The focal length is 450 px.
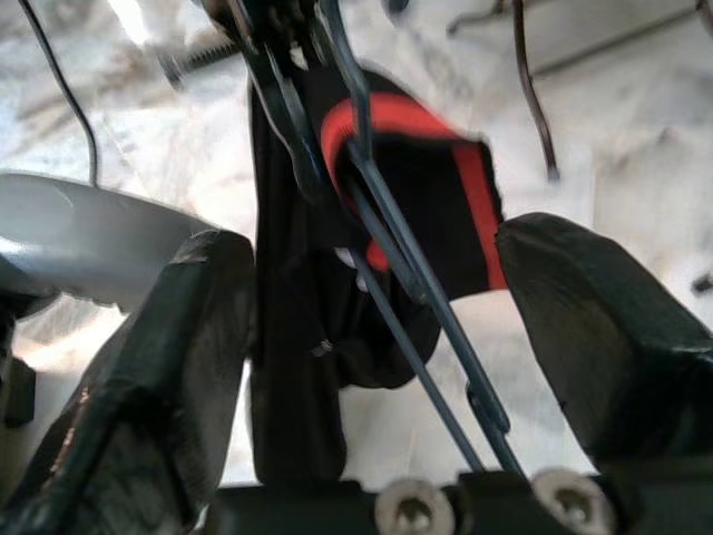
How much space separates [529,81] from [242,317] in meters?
1.014

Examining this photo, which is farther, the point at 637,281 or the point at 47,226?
the point at 47,226

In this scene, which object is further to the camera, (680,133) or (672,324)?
(680,133)

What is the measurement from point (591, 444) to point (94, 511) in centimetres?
7.2

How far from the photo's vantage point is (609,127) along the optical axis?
0.901m

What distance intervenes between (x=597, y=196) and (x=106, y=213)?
0.848 meters

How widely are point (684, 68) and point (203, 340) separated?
116.4 centimetres

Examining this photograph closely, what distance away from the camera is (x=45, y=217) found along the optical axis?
0.974ft

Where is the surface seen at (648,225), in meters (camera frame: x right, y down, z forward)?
(0.543, -0.060, 0.832)

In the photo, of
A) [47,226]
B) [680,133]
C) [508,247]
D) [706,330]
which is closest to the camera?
[706,330]

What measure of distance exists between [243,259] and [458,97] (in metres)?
1.015

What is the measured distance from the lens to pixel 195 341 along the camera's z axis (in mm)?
63

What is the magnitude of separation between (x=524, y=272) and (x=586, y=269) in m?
0.019

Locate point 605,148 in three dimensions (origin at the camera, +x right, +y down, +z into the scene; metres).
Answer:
(0.491, -0.217, 0.887)

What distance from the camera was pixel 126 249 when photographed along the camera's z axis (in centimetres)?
29.9

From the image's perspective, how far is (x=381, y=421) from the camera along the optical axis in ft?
2.802

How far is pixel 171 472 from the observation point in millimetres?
68

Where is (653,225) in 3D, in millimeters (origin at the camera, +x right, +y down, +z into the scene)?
(551, -60, 831)

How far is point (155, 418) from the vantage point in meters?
0.064

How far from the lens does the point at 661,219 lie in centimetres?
83.2

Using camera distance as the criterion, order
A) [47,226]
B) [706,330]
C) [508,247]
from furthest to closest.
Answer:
[47,226]
[508,247]
[706,330]

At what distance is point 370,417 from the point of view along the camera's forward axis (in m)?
0.862

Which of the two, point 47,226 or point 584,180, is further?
point 584,180
